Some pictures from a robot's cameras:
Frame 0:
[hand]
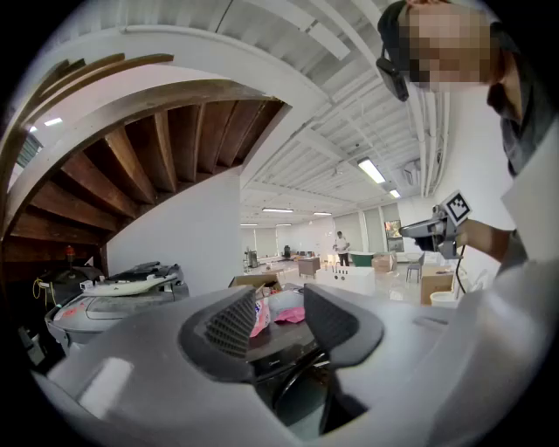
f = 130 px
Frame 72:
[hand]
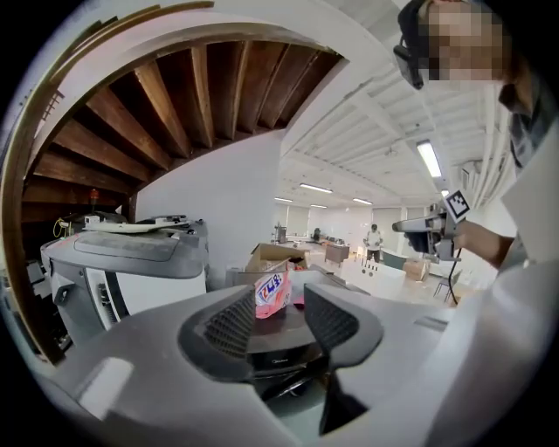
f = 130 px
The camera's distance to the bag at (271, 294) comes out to 0.4 m.
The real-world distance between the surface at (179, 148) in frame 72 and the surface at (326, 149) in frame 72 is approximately 2.3 m.
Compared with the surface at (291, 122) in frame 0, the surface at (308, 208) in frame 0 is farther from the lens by 4.2 m.
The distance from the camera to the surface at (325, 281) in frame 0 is 3.4 m.
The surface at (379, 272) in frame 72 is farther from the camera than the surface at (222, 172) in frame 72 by 1.0 m.
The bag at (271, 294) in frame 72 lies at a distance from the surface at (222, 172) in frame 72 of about 1.5 m.
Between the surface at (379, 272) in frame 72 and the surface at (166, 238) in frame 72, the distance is 3.4 m.
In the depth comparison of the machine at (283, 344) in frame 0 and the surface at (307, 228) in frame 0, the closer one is the machine at (283, 344) in frame 0.
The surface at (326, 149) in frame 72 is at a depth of 2.2 m.
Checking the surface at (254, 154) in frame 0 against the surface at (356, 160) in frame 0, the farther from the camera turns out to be the surface at (356, 160) in frame 0.
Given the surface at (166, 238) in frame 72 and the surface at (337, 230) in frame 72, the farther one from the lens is the surface at (337, 230) in frame 72.
